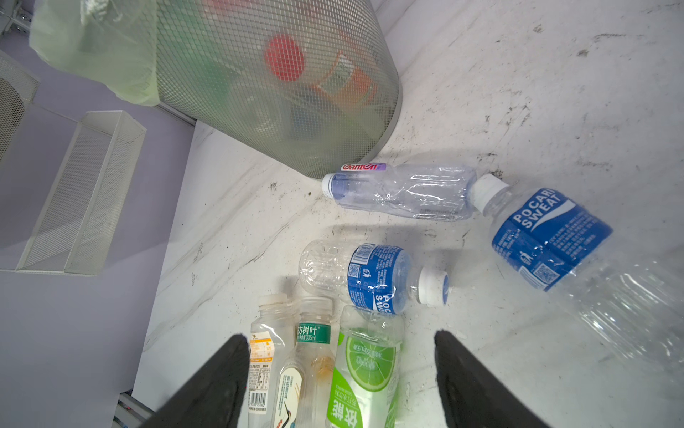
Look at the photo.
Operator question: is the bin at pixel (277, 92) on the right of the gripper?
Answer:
No
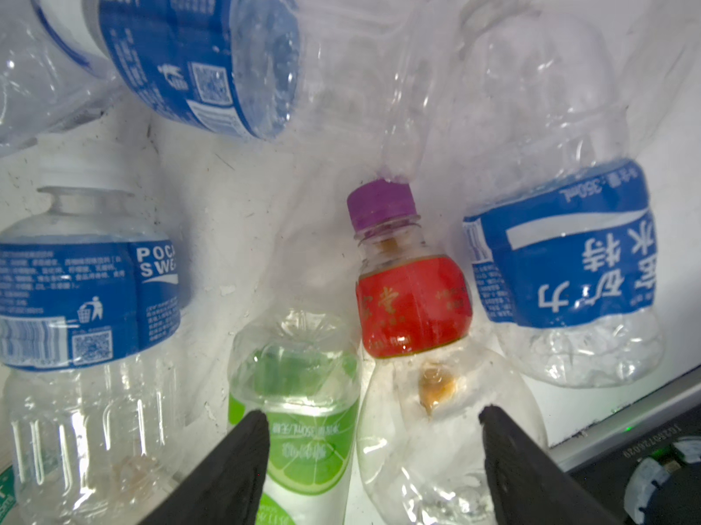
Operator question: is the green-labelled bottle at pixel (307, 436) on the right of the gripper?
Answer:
No
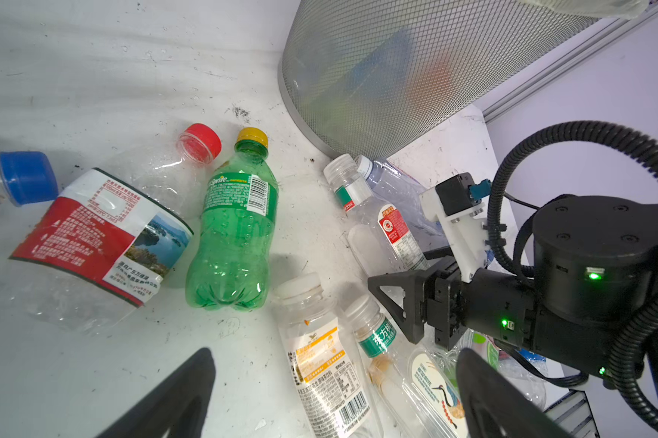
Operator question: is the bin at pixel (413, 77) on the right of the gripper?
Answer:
Yes
